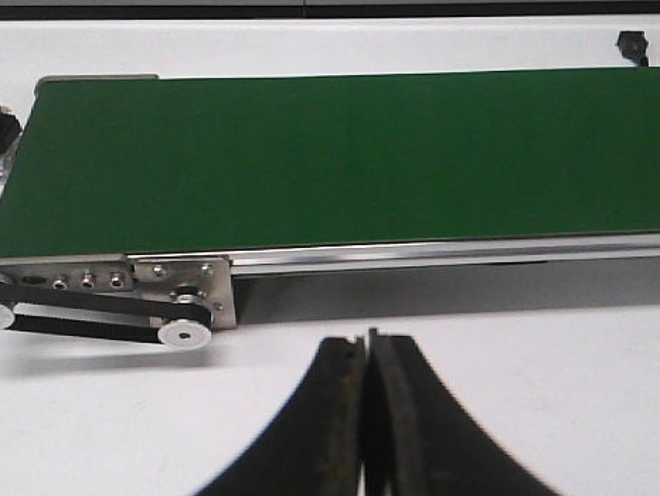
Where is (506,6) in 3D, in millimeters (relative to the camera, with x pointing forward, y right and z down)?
(640, 166, -227)

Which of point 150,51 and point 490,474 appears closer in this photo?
point 490,474

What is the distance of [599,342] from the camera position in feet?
1.377

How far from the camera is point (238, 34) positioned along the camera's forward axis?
621mm

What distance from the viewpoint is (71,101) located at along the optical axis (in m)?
0.452

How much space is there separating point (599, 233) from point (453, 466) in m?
0.337

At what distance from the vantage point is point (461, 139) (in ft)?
1.413

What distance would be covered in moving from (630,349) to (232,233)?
248mm

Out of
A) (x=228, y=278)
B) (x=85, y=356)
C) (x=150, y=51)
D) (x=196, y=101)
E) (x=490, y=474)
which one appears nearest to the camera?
(x=490, y=474)

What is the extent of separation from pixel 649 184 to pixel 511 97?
10.6 centimetres

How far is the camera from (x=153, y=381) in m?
0.405

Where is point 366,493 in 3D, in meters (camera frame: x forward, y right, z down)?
(0.110, 0.006, 0.038)

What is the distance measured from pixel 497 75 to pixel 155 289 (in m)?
0.267

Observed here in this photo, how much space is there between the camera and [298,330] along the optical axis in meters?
0.427

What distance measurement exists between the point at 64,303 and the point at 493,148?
26.1 centimetres

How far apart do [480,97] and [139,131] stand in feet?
0.725

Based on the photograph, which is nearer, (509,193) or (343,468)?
(343,468)

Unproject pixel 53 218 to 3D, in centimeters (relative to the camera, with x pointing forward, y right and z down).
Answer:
(39.0, -15.1, -1.6)

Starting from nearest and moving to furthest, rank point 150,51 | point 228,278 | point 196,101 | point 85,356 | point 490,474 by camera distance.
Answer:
1. point 490,474
2. point 228,278
3. point 85,356
4. point 196,101
5. point 150,51

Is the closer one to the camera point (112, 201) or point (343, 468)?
point (343, 468)

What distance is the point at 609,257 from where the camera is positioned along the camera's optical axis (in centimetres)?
39.3

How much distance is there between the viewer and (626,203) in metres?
0.395

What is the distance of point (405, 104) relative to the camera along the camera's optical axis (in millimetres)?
452
